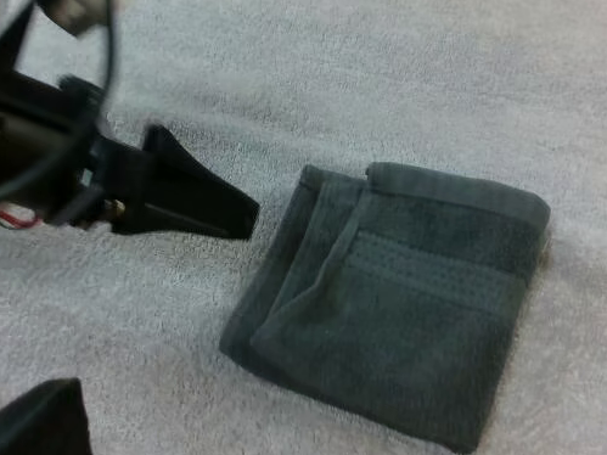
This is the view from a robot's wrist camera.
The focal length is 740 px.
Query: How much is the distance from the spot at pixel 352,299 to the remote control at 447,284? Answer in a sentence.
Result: There isn't a remote control in this view.
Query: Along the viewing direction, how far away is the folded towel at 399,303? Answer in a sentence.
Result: The folded towel at 399,303 lies at roughly 43.4 centimetres from the camera.
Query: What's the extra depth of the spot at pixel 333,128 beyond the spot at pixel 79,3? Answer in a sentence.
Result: How much farther the spot at pixel 333,128 is than the spot at pixel 79,3 from the camera: 15.3 centimetres.
